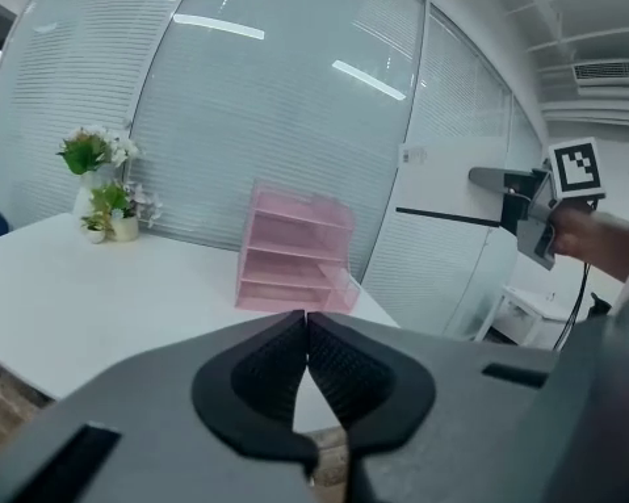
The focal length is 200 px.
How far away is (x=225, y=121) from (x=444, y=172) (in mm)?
694

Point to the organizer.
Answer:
[292, 255]

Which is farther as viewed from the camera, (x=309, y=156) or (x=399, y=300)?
(x=399, y=300)

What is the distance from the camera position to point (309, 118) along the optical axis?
651 millimetres

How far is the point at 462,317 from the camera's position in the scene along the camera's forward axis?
5.382 ft

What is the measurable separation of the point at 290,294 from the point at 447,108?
125.9 cm

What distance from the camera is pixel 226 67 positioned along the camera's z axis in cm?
48.8

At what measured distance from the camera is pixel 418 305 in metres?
1.269

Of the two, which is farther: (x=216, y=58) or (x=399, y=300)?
(x=399, y=300)

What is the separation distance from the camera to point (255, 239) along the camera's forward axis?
0.470 meters

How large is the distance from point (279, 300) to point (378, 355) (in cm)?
50.2

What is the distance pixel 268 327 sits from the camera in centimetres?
8.9

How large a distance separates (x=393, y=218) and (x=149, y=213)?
103.5 centimetres

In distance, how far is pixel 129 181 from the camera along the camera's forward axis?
1.604 ft

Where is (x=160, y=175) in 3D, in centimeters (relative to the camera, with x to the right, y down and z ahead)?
(-55.8, -25.7, 56.8)

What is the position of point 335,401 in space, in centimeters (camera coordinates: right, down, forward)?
(1.1, 7.8, 9.3)

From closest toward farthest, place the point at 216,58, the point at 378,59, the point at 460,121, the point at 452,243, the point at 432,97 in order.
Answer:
the point at 216,58
the point at 378,59
the point at 432,97
the point at 460,121
the point at 452,243

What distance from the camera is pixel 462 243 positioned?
1.226 meters
